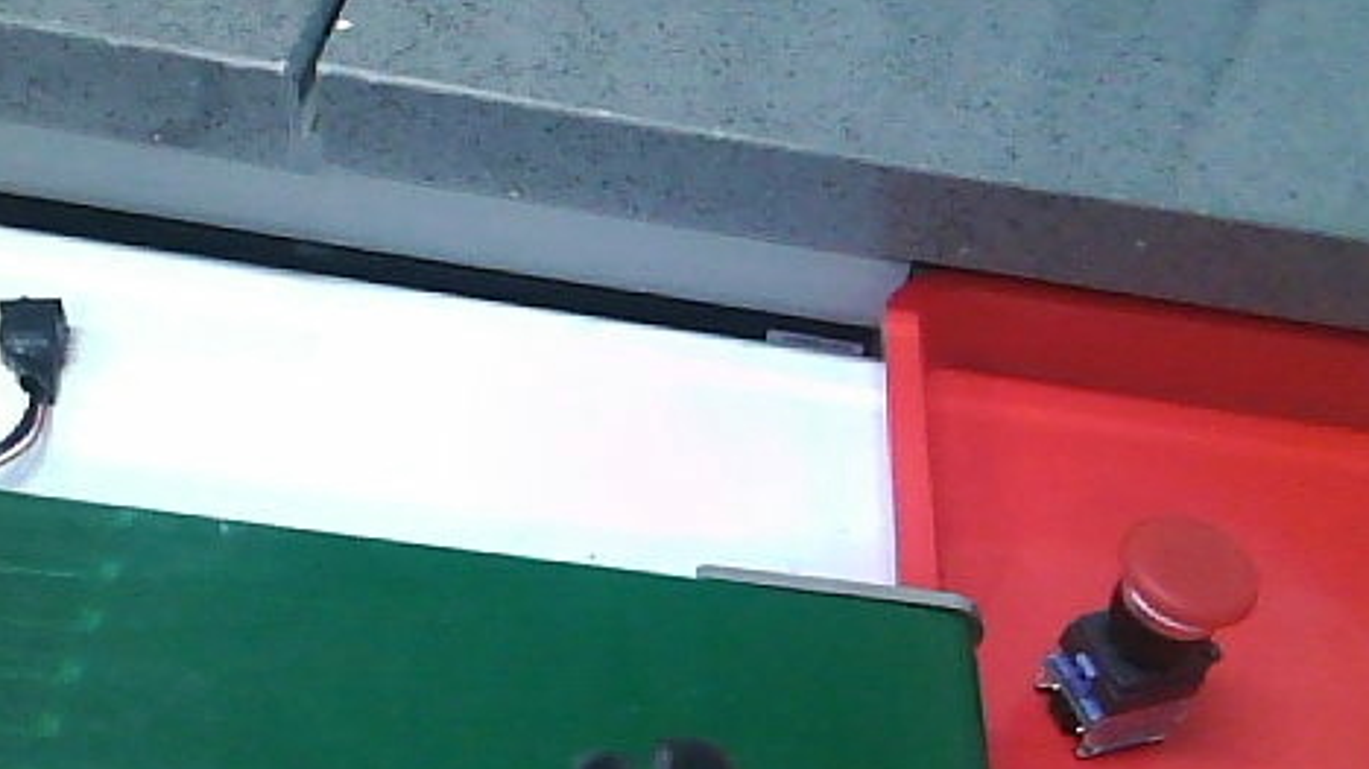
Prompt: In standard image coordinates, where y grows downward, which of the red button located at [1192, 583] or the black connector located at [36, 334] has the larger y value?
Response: the red button

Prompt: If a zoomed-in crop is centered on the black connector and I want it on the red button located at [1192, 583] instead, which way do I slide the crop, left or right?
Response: right

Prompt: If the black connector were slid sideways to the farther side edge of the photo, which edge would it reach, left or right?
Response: right

